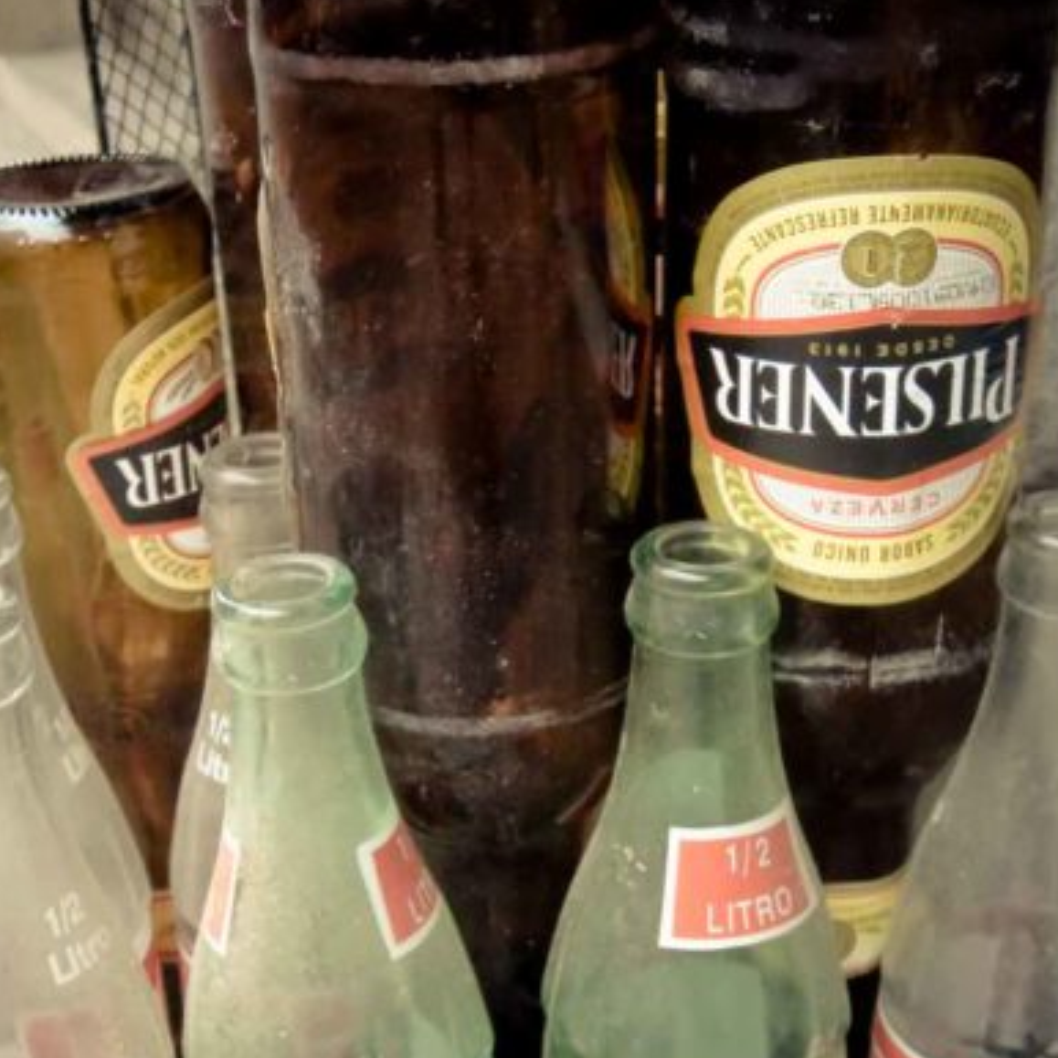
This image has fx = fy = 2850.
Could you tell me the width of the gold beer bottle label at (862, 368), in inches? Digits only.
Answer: 2.8
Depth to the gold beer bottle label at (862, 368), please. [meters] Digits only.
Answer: 0.568
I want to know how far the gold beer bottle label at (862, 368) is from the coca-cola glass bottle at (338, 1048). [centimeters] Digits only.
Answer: 17.5
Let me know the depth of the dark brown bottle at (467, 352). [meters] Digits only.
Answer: 0.557
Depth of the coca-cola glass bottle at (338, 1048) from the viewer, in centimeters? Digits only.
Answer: 58.7
